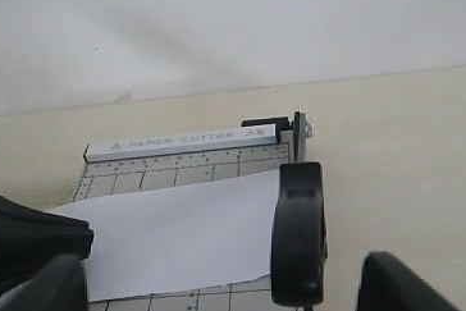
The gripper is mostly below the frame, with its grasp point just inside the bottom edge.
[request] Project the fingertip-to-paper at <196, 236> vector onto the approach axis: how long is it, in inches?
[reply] Roughly 11.0 inches ahead of the tips.
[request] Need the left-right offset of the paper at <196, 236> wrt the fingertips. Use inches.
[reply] Close to 0.6 inches left.
